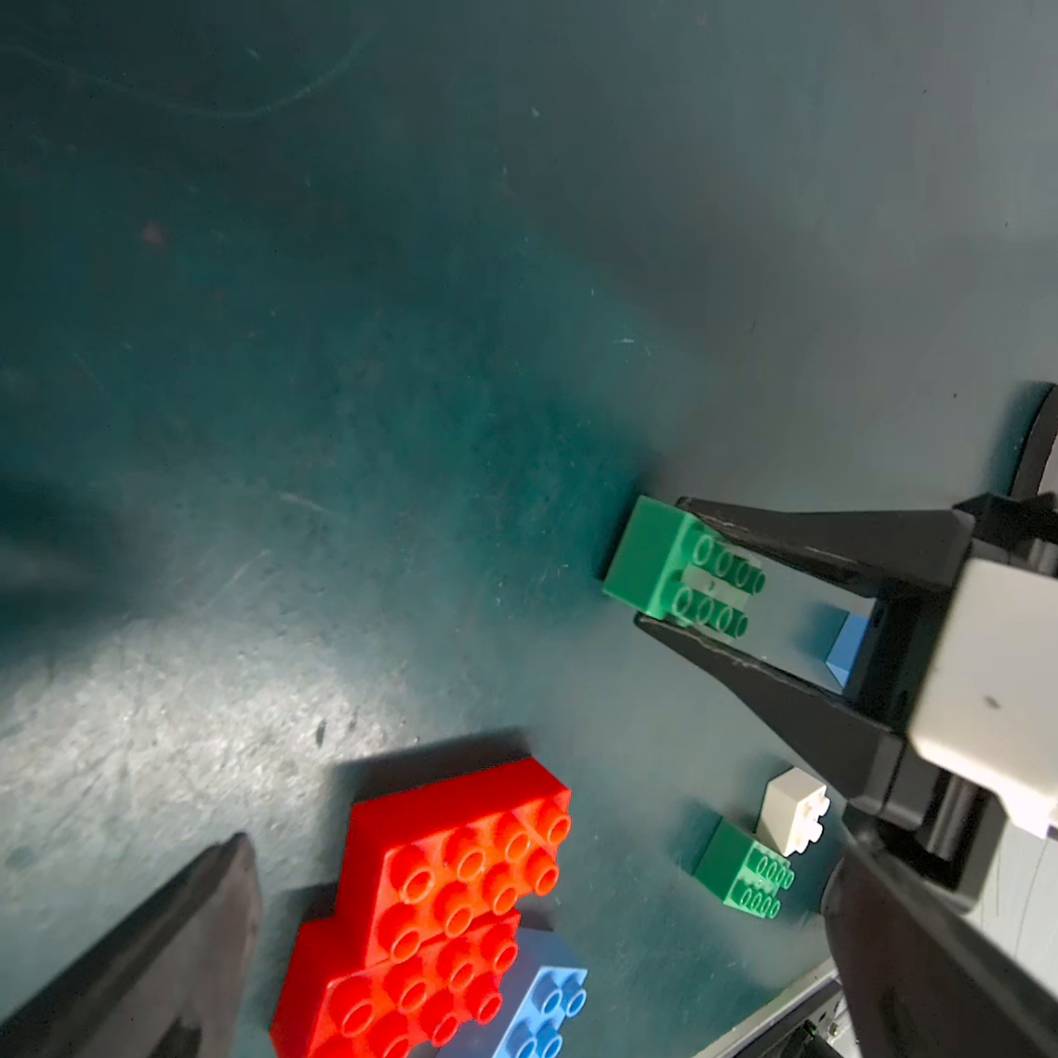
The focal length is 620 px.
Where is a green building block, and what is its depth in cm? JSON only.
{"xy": [740, 867], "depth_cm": 29.5}
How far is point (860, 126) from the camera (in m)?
0.23
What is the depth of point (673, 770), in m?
0.27
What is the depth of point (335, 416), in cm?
13.0
